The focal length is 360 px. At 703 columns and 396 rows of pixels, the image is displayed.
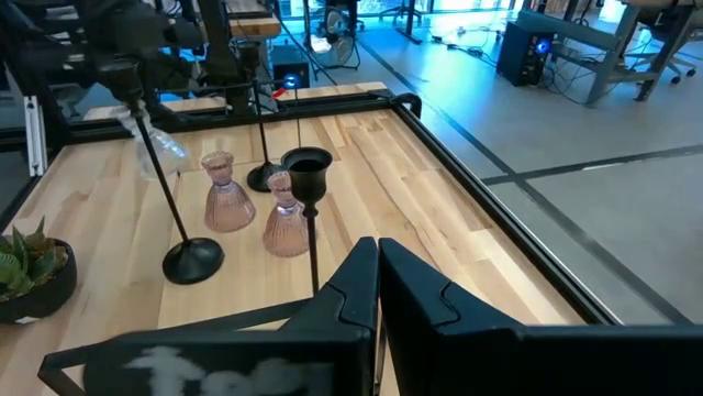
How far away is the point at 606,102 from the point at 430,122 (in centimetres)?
179.9

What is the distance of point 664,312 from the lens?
1.561m

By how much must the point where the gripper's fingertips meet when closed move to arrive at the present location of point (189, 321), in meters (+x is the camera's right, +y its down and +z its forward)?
(-0.171, 0.108, 0.260)

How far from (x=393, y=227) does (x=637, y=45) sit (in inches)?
163.94

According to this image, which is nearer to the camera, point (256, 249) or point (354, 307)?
point (354, 307)

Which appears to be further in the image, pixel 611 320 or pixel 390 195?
pixel 390 195

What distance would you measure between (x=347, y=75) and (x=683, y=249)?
123.29 inches

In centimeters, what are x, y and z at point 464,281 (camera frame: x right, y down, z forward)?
(15.4, 10.7, 46.5)

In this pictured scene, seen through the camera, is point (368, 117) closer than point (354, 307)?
No

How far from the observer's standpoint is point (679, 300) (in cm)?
161.6

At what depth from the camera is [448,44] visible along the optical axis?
480.1cm

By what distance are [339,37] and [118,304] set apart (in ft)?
11.825

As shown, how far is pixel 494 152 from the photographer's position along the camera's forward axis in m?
2.635

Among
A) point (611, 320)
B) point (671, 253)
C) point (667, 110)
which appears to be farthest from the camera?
point (667, 110)

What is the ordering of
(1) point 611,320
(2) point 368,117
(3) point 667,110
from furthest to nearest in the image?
(3) point 667,110 → (2) point 368,117 → (1) point 611,320

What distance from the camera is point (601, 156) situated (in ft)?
8.494

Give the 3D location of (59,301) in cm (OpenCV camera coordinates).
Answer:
(-33.2, 12.0, 41.5)

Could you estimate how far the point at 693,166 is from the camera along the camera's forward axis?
2.498 meters

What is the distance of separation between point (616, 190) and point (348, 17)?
2.966 m

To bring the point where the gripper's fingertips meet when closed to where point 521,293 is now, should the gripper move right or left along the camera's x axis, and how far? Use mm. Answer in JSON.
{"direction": "right", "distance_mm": 210}

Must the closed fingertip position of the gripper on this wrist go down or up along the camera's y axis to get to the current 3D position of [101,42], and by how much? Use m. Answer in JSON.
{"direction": "up", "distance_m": 0.186}

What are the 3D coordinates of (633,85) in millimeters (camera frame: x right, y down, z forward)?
(2978, -1168, 3679)

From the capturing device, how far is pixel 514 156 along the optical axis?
2.580m

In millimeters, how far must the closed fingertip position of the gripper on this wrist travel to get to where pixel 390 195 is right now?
509

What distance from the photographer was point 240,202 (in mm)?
478

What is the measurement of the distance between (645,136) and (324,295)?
12.088ft

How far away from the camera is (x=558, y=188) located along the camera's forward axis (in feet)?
7.477
